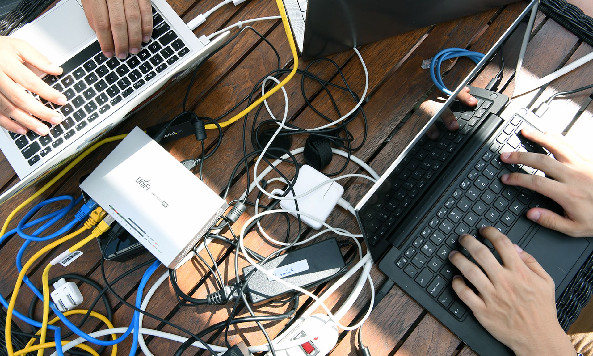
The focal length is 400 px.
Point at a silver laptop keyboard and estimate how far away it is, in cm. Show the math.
Pixel: (99, 87)
Edge pixels: (18, 148), (174, 32)
Span in pixels = sqrt((174 - 18)^2 + (148 - 32)^2) = 194 px
True span: about 24.4 cm
Depth = focal length * true span / span in pixels = 400 * 24.4 / 194 = 50.3 cm
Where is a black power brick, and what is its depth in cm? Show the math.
Pixel: (295, 271)
Edge pixels: (245, 290), (340, 253)
Span in pixels = sqrt((340 - 245)^2 + (290 - 253)^2) = 102 px
True span: about 13.5 cm
Depth = focal length * true span / span in pixels = 400 * 13.5 / 102 = 52.9 cm
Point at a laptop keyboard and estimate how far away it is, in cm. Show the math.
Pixel: (471, 215)
Edge pixels: (421, 286), (527, 125)
Span in pixels = sqrt((527 - 421)^2 + (286 - 125)^2) = 193 px
True span: about 26.1 cm
Depth = focal length * true span / span in pixels = 400 * 26.1 / 193 = 54.1 cm
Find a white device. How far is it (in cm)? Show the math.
Pixel: (153, 197)
Edge pixels: (107, 156), (200, 237)
Span in pixels = sqrt((200 - 107)^2 + (237 - 156)^2) = 123 px
True span: about 15.5 cm
Depth = focal length * true span / span in pixels = 400 * 15.5 / 123 = 50.4 cm
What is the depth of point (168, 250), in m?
0.496
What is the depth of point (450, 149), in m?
0.543
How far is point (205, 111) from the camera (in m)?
0.586
